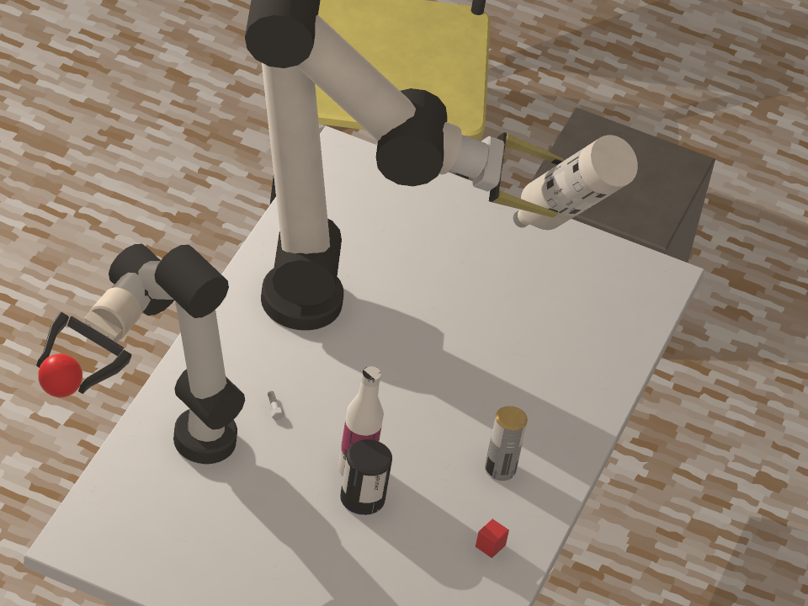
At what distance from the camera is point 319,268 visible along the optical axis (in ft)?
16.290

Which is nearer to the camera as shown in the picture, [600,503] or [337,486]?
[337,486]

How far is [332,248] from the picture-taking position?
500.9cm

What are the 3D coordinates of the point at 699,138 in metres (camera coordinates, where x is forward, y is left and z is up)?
(6.844, -0.687, 0.383)

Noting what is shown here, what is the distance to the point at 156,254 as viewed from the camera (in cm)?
636.2

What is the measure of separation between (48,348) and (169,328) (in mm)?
1746

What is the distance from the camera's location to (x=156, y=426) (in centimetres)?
486.8

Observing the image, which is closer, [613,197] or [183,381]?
[183,381]

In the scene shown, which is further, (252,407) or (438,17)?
(438,17)

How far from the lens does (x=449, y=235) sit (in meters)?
5.273

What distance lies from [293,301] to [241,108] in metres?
1.763

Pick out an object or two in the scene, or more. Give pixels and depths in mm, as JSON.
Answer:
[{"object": "bolt", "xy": [276, 410], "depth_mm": 4900}, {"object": "can", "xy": [366, 476], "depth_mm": 4715}]

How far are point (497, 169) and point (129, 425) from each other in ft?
2.435

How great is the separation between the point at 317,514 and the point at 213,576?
8.63 inches

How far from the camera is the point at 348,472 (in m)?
4.736

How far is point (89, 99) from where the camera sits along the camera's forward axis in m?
6.684

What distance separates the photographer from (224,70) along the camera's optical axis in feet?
22.345

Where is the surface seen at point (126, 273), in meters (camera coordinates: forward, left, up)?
(4.608, 0.435, 0.046)
